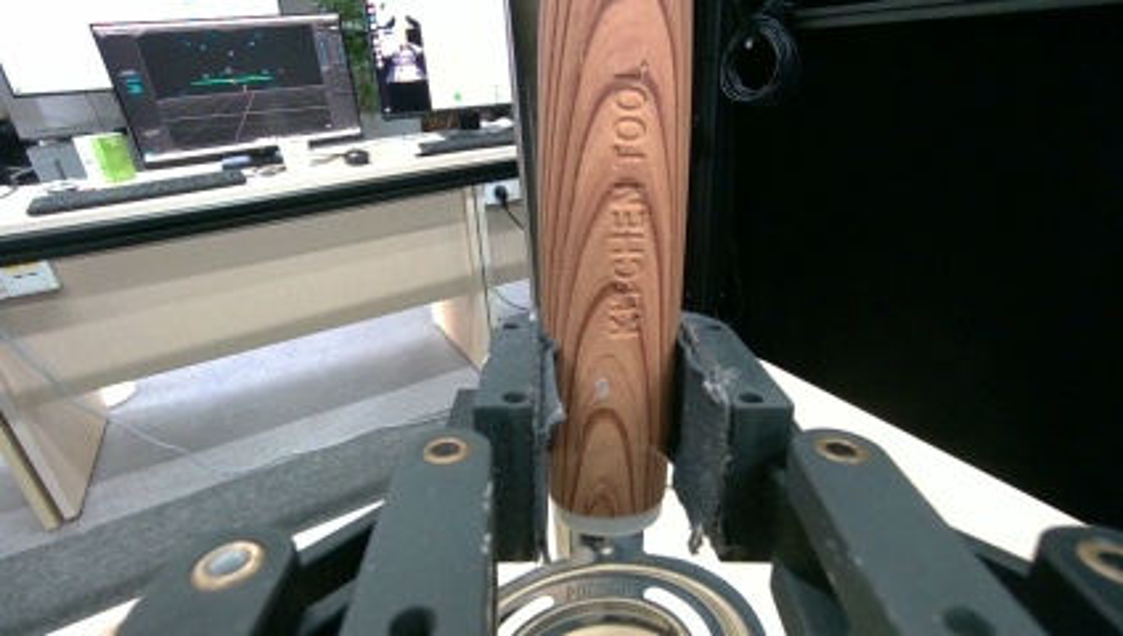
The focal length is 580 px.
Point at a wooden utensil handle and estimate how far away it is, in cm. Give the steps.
Pixel: (610, 253)
Endpoints: (538, 268), (682, 268)
Apparent size = 682 - 538 = 144 px
True size ~ 2.4 cm
Depth = focal length * true size / apparent size = 580 * 2.4 / 144 = 9.7 cm
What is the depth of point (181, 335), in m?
1.706
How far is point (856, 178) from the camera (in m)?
1.075
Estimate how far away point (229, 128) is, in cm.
207.7
